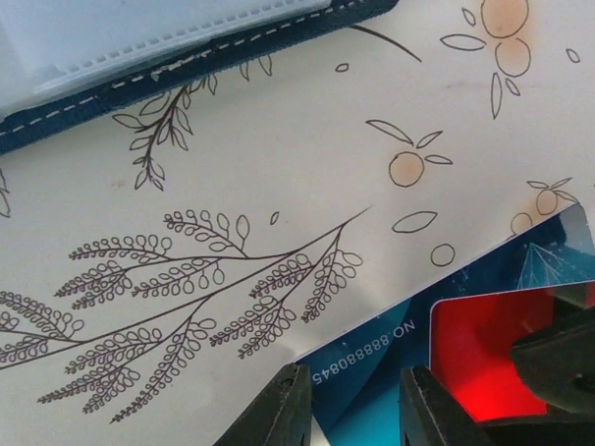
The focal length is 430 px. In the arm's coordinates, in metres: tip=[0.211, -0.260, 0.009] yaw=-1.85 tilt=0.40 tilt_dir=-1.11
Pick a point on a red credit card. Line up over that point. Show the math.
Red credit card: pixel (477, 323)
Going straight down, the gripper lands at: (349, 376)
Error right in the image ≈ 0.034 m
Error up in the image ≈ 0.009 m
Image right, in the arm's axes = (cos(yaw), sin(yaw)) = (cos(-1.85), sin(-1.85)) = (-0.276, -0.961)
Image up, in the arm's axes = (-sin(yaw), cos(yaw)) = (0.961, -0.276)
Move = error right * image right + error up * image up = 0.034 * (-0.276, -0.961) + 0.009 * (0.961, -0.276) = (-0.001, -0.035) m
Goal = tip + move = (0.211, -0.260) + (-0.001, -0.035) = (0.210, -0.295) m
Length of the move = sqrt((-0.001)^2 + (-0.035)^2) = 0.035 m
Lined up before the move (within 0.02 m)? 0.035 >= 0.02, so no
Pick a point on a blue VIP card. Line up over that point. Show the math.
Blue VIP card: pixel (547, 257)
Going straight down, the gripper lands at: (349, 376)
Error right in the image ≈ 0.054 m
Error up in the image ≈ 0.025 m
Image right, in the arm's axes = (cos(yaw), sin(yaw)) = (cos(-1.85), sin(-1.85)) = (-0.276, -0.961)
Image up, in the arm's axes = (-sin(yaw), cos(yaw)) = (0.961, -0.276)
Move = error right * image right + error up * image up = 0.054 * (-0.276, -0.961) + 0.025 * (0.961, -0.276) = (0.009, -0.059) m
Goal = tip + move = (0.211, -0.260) + (0.009, -0.059) = (0.220, -0.319) m
Length of the move = sqrt(0.009^2 + (-0.059)^2) = 0.060 m
Lined up before the move (within 0.02 m)? 0.060 >= 0.02, so no
